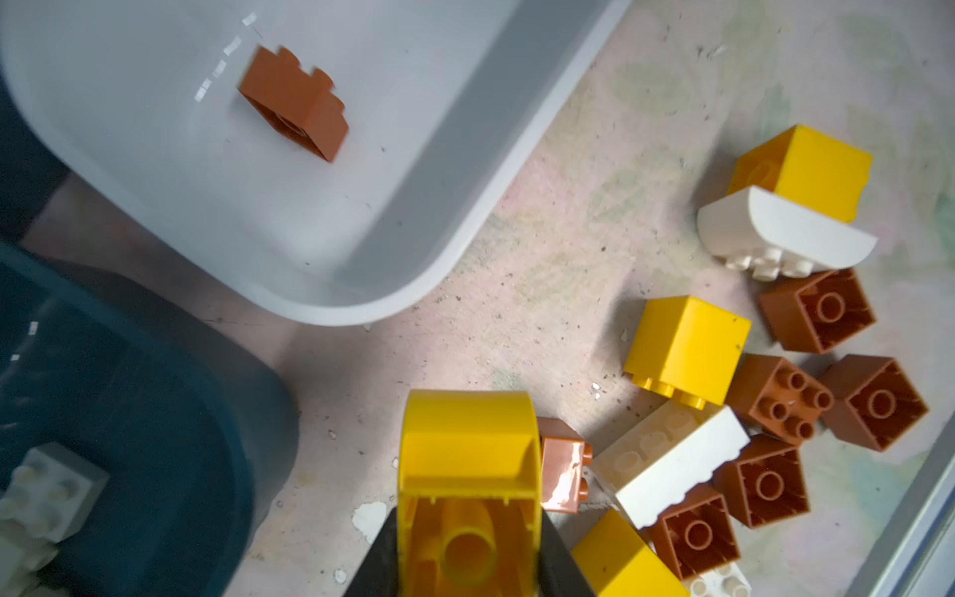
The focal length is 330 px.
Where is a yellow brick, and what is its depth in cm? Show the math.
Location: (807, 166)
Edge pixels: (794, 201), (811, 129)
Size in pixels = sqrt((811 - 794)**2 + (201 - 129)**2) = 74 px
True size ~ 3.1 cm
Distance from the camera = focal length * true size / size in pixels = 330 * 3.1 / 74 = 13.8 cm
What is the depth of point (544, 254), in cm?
17.4
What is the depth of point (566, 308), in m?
0.175
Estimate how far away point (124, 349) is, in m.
0.162
